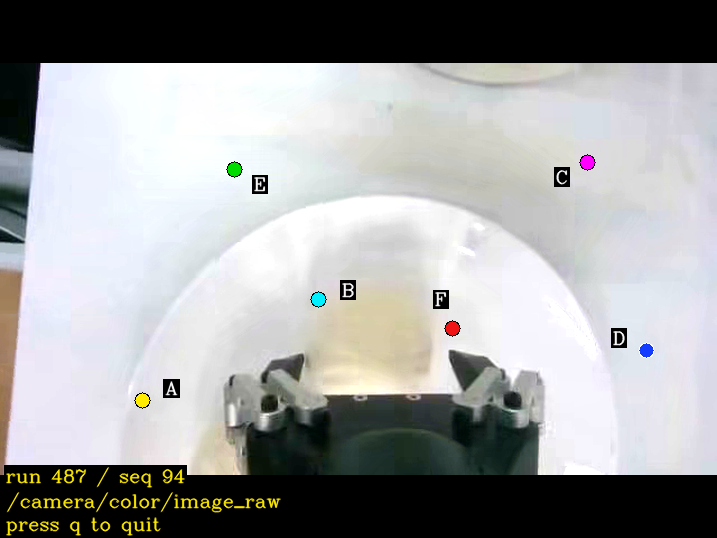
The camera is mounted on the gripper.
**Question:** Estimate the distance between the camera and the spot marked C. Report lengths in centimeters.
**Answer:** 27.6

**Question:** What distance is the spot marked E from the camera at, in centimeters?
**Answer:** 24.0

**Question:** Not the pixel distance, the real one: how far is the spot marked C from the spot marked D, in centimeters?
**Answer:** 15.0

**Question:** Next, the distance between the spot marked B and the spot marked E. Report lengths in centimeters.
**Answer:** 10.1

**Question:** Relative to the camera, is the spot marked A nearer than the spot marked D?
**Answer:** yes

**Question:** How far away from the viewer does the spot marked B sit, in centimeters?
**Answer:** 23.7

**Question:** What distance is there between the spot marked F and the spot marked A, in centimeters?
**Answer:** 19.7

